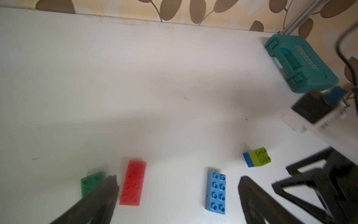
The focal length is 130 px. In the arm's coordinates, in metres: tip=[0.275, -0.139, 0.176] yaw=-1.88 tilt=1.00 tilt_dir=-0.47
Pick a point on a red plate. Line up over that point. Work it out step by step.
Red plate: pixel (133, 182)
Spot straight below the gripper: (156, 185)
Offset right in the picture ≈ -0.042 m
Offset up in the picture ≈ 0.002 m
Picture right, in the arm's axes = (cos(yaw), sin(yaw)) = (cos(-1.88), sin(-1.88)) = (-0.304, -0.953)
Picture up, in the arm's axes = (-sin(yaw), cos(yaw)) = (0.953, -0.304)
Move = offset right · picture right + offset up · picture up = -0.042 · (-0.304, -0.953) + 0.002 · (0.953, -0.304) = (0.015, 0.039) m
Goal = tip + move = (0.275, -0.139) + (0.015, 0.039) = (0.290, -0.100) m
Distance to move = √(0.015² + 0.039²) = 0.042 m
Lined up already (within 0.02 m)? 0.042 ≥ 0.02, so no
